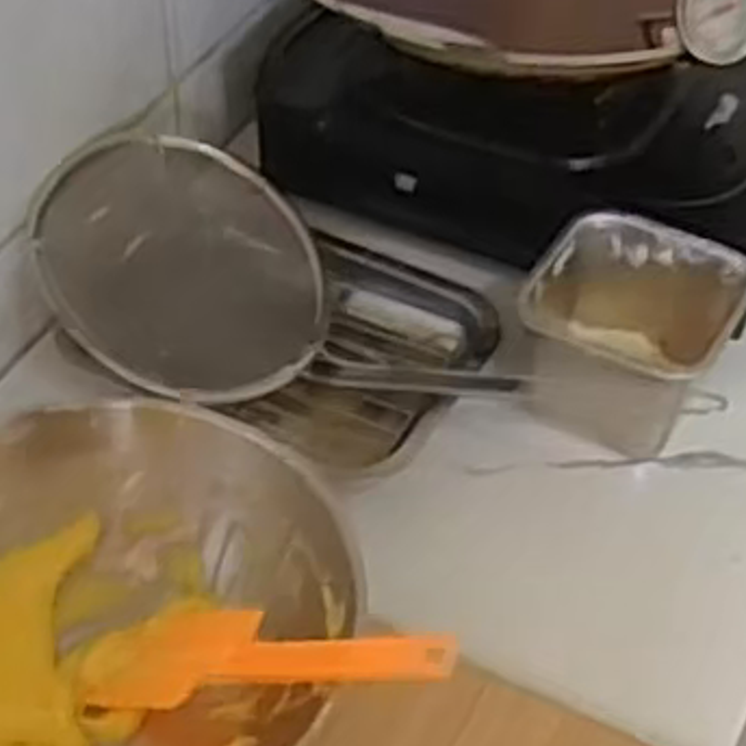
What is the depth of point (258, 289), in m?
0.76
